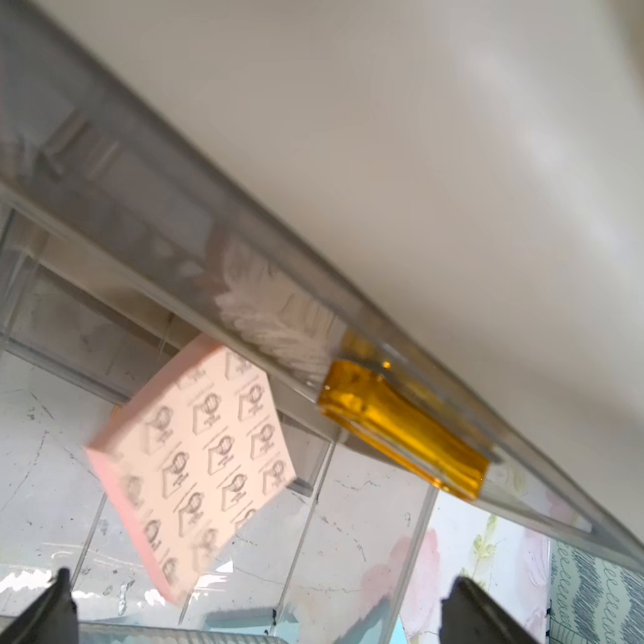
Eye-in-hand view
Estimate the distance from the fingertips to the pink sticky note. Tell me briefly.
7.3 centimetres.
